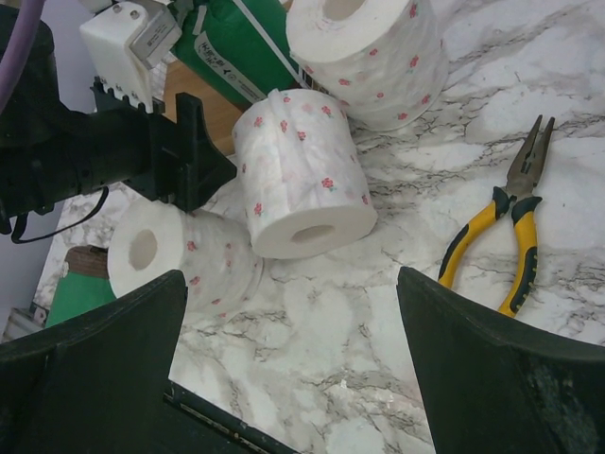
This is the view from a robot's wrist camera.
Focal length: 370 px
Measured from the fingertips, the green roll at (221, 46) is twenty-seven centimetres away.
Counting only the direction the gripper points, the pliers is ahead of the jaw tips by fourteen centimetres.
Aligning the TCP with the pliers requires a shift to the right.
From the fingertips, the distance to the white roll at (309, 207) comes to thirteen centimetres.
